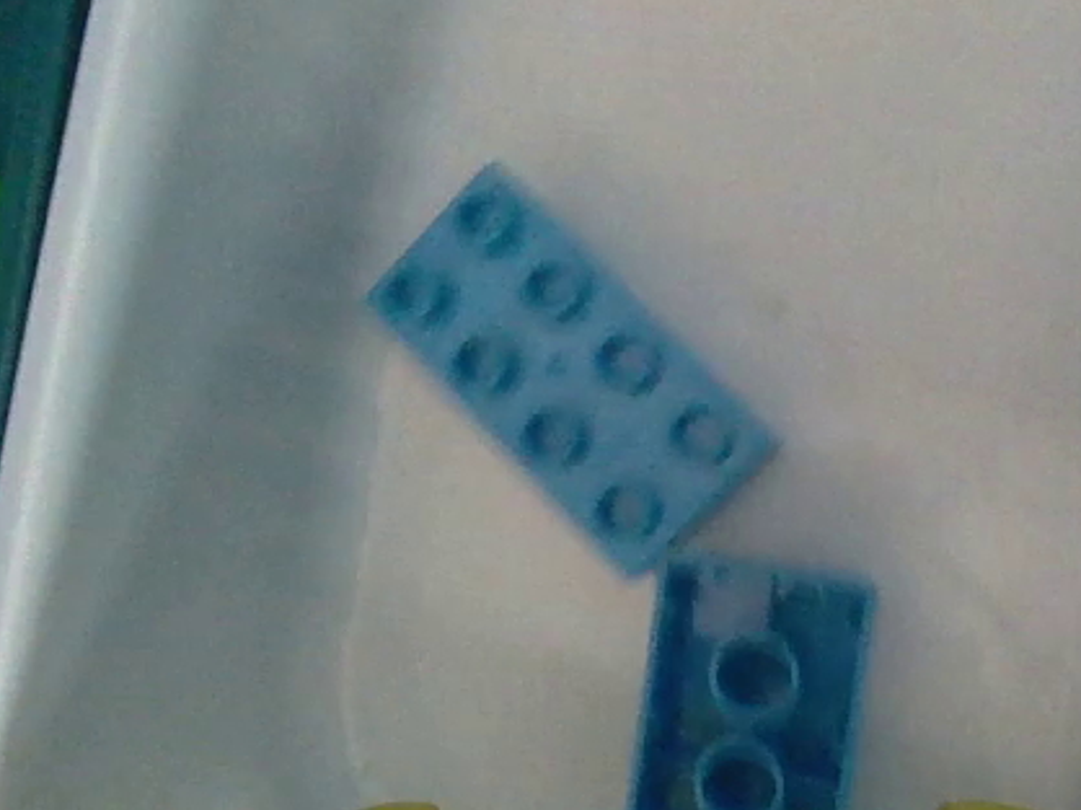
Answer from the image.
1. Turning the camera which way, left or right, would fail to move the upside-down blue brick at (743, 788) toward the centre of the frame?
left
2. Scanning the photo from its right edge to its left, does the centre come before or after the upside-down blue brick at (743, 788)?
after
